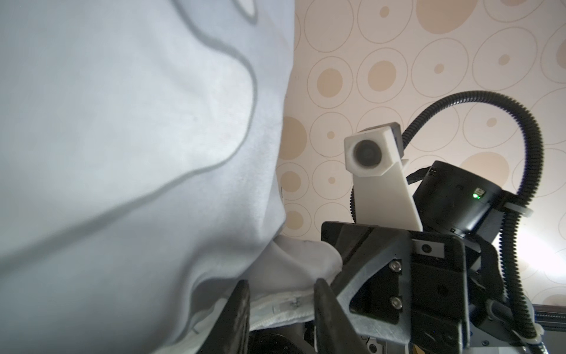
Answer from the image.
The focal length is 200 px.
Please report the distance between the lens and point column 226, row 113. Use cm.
approximately 5.2 centimeters
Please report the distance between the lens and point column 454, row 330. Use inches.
approximately 4.8 inches
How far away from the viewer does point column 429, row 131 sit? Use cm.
approximately 43.4 centimeters
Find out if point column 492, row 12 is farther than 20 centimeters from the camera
yes
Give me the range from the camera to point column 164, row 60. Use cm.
approximately 4.4 centimeters
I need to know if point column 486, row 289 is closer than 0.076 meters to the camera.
no
